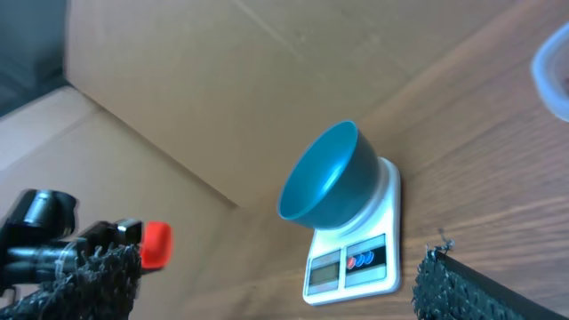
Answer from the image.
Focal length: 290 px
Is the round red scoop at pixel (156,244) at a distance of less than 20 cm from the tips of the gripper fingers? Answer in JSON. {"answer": false}
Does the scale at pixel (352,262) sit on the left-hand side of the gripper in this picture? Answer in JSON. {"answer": false}
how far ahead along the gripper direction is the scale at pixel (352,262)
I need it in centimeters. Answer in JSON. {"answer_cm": 19.7}
